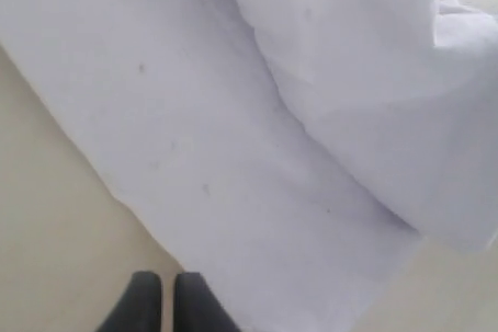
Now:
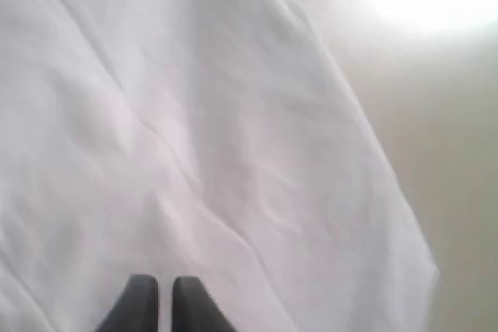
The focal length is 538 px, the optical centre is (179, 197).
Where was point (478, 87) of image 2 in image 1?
out of view
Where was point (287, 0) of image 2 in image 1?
out of view
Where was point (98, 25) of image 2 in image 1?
out of view
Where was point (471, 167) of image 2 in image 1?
out of view
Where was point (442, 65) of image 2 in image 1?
out of view
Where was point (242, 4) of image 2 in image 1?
out of view
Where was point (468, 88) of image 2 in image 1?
out of view
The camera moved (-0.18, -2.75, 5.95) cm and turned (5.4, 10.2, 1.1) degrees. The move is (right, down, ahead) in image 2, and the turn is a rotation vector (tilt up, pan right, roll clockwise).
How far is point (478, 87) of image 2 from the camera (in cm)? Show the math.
Match in image 1: out of view, so can't triangulate
Depth ≈ 39.0 cm
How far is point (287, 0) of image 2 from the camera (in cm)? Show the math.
Match in image 1: out of view, so can't triangulate
Depth ≈ 28.7 cm
